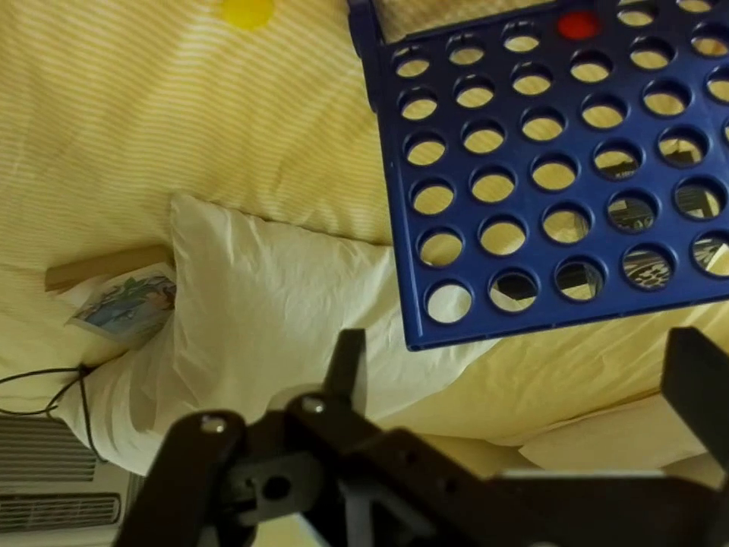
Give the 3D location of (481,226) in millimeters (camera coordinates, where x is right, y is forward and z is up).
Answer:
(65, 303, 26)

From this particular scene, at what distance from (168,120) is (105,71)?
60 millimetres

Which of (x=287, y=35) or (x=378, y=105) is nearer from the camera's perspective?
(x=378, y=105)

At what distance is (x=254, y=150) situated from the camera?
1.644 feet

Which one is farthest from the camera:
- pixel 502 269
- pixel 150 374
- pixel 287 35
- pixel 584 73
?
pixel 150 374

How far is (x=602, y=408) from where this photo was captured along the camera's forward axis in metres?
1.524

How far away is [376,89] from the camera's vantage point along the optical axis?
0.348 m

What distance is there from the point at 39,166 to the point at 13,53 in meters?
0.114

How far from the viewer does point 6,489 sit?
1118mm

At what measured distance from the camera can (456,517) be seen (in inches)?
3.01

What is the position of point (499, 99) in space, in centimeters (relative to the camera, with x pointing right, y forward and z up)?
(7.9, 32.1, 10.2)

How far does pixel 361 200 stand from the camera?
1.908 feet

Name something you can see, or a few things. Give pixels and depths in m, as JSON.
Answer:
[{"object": "orange-red chip", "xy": [579, 24], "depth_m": 0.324}]

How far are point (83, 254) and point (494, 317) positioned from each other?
1.597 ft

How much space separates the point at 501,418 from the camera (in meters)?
1.590

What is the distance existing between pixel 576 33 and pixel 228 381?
0.445 meters

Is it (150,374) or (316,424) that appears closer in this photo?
(316,424)

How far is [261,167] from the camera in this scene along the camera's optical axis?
1.714ft
